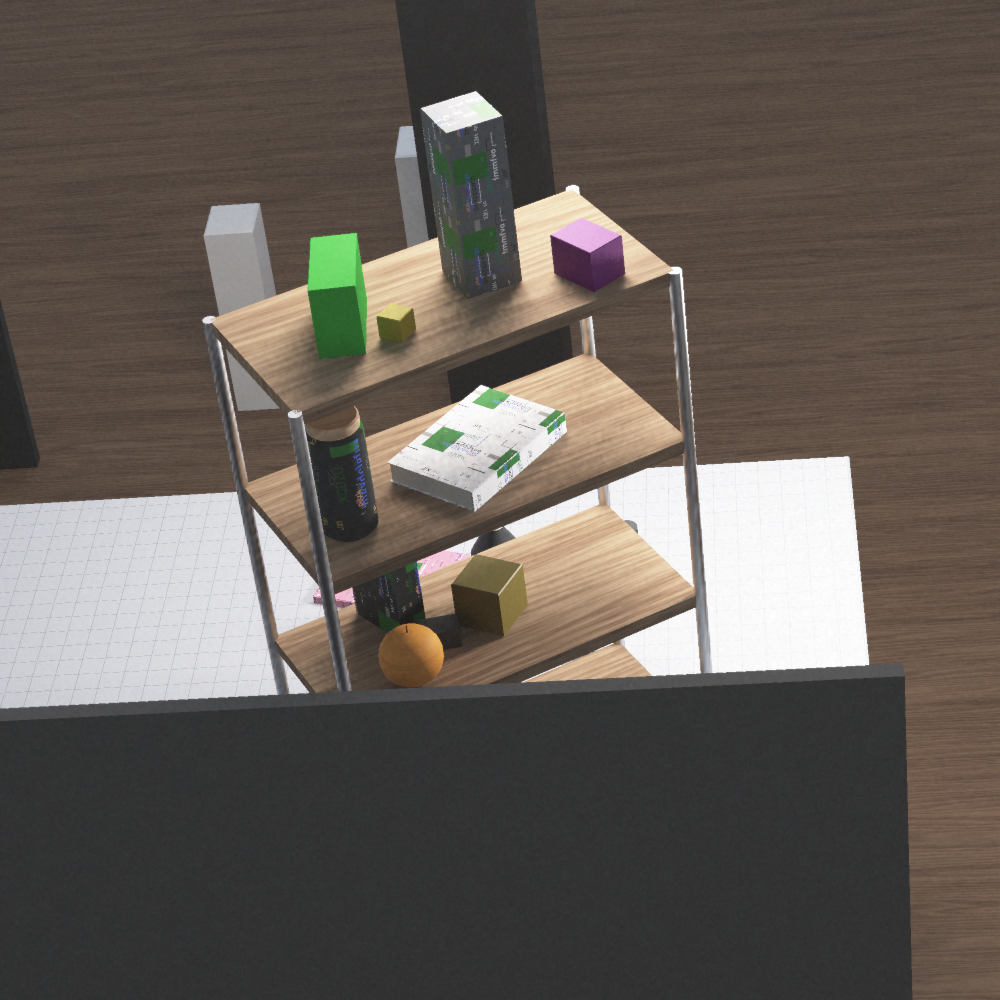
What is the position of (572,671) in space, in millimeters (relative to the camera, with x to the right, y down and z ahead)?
(94, 222, 3498)

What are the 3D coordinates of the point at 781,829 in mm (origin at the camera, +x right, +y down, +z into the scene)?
(293, 343, 2815)

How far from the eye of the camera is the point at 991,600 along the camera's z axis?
5.045 metres

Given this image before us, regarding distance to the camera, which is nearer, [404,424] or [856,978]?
[856,978]

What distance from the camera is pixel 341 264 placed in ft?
9.475

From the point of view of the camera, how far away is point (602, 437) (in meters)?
3.124

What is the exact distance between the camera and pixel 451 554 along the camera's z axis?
12.266ft

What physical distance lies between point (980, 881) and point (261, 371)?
203.1cm

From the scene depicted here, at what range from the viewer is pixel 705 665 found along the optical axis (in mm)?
3290

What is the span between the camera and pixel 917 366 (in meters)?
5.702

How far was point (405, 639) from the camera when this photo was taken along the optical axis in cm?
311.3

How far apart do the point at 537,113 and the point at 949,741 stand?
1409mm

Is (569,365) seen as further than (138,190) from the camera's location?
No

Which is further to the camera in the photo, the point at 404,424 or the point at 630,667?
the point at 630,667

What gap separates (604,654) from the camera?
3.519 meters

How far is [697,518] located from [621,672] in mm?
389

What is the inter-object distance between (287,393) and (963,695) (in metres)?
2.292
